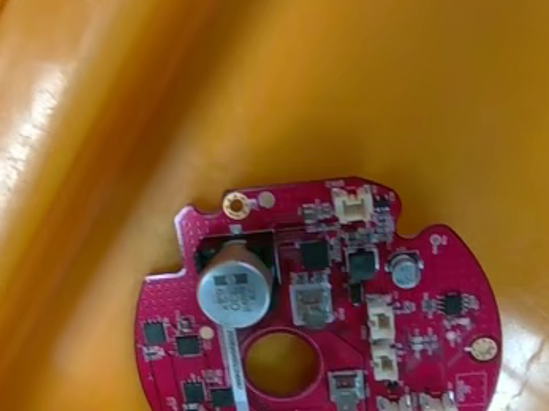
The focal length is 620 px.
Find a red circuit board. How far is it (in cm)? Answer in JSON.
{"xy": [435, 343], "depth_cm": 15.3}
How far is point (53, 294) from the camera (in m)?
0.154
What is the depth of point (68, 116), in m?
0.078
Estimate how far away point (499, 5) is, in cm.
13.8
